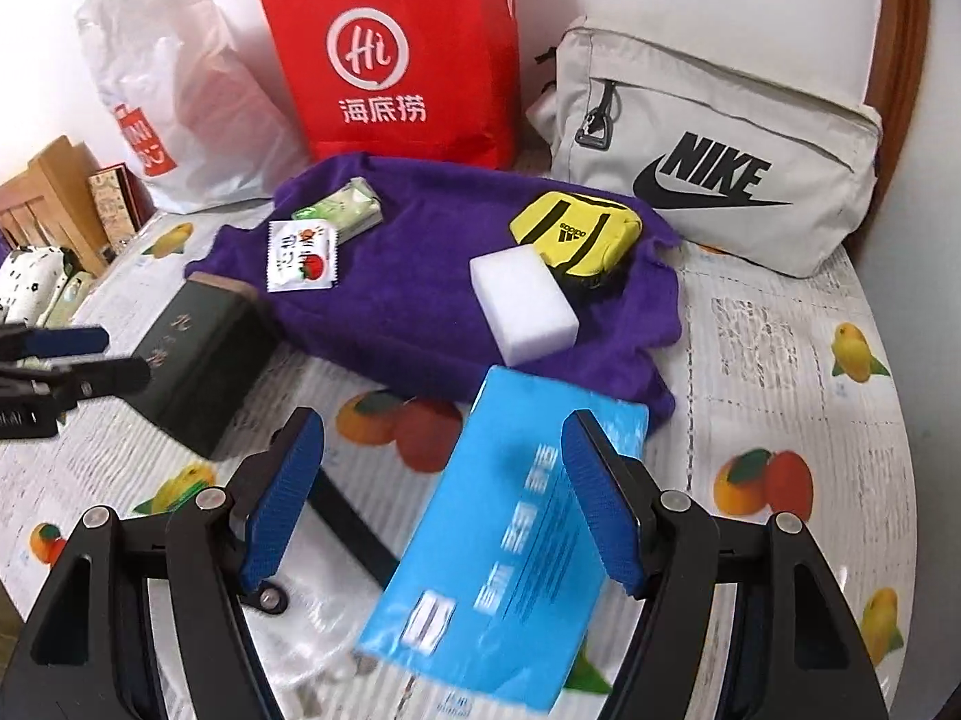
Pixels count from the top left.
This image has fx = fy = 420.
Prompt: Of left or right, which half of the picture contains the part of the grey Nike bag at column 760, row 169?
Response: right

Prompt: Someone directly behind the camera, looking where it looks, wants to face the grey Nike bag at column 760, row 169. Should they turn right or left?
Response: right

